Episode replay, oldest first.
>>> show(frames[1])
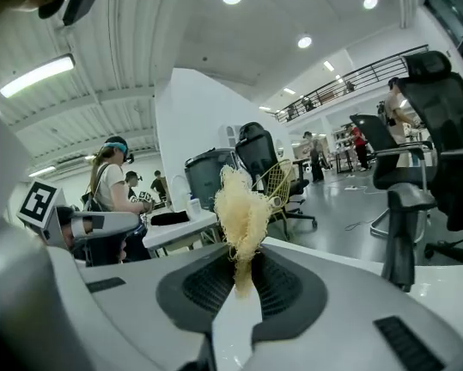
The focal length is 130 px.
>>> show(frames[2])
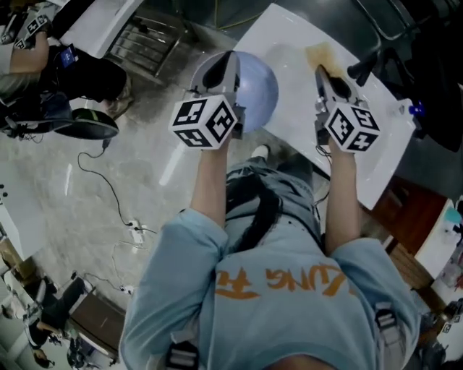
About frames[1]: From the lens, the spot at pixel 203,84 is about 2.66 m away.
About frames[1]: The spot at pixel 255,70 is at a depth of 4.76 m.
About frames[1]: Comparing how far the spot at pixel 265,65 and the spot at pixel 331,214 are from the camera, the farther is the spot at pixel 265,65.
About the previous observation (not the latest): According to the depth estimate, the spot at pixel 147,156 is 4.12 m from the camera.
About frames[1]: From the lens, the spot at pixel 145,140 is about 3.66 m away.
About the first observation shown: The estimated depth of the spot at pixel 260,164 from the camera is 1.20 m.
